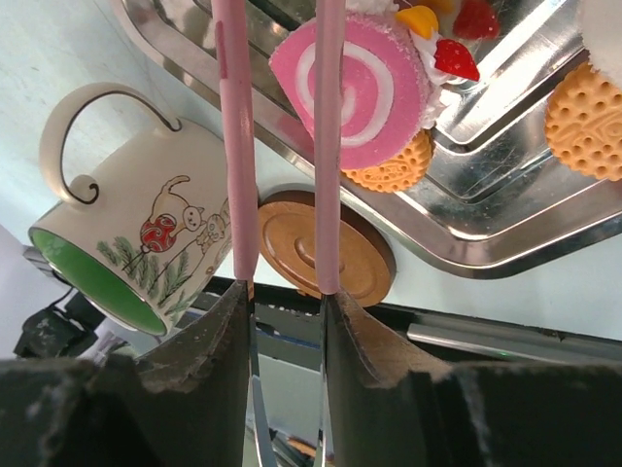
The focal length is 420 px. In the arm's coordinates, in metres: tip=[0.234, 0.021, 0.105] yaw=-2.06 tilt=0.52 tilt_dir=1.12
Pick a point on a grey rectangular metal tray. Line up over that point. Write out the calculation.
Grey rectangular metal tray: at (501, 211)
Spot straight below the gripper: (389, 128)
Gap right in the picture: about 0.062 m
Gap up in the picture: about -0.028 m
Picture right, in the arm's axes = (cos(yaw), sin(yaw)) = (cos(-2.06), sin(-2.06)) = (-0.470, -0.883)
Picture up, in the arm's axes = (-sin(yaw), cos(yaw)) = (0.883, -0.470)
Move = gap right * picture right + gap up * picture up = 0.062 * (-0.470, -0.883) + (-0.028) * (0.883, -0.470) = (-0.054, -0.042) m
New position = tip + move = (0.234, 0.021) + (-0.054, -0.042) = (0.180, -0.021) m
Distance to move = sqrt((-0.054)^2 + (-0.042)^2) = 0.068 m
Lined up before the move (within 0.02 m)? 0.068 >= 0.02, so no
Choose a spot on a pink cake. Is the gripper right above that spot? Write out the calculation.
Pink cake: at (386, 87)
Spot straight below the gripper: (389, 128)
Gap right in the picture: about 0.005 m
Gap up in the picture: about 0.046 m
Picture right, in the arm's axes = (cos(yaw), sin(yaw)) = (cos(-2.06), sin(-2.06)) = (-0.470, -0.883)
Picture up, in the arm's axes = (-sin(yaw), cos(yaw)) = (0.883, -0.470)
Move = gap right * picture right + gap up * picture up = 0.005 * (-0.470, -0.883) + 0.046 * (0.883, -0.470) = (0.038, -0.026) m
New position = tip + move = (0.234, 0.021) + (0.038, -0.026) = (0.272, -0.005) m
Distance to move = sqrt(0.038^2 + (-0.026)^2) = 0.046 m
Lined up (within 0.02 m)? 0.046 >= 0.02, so no
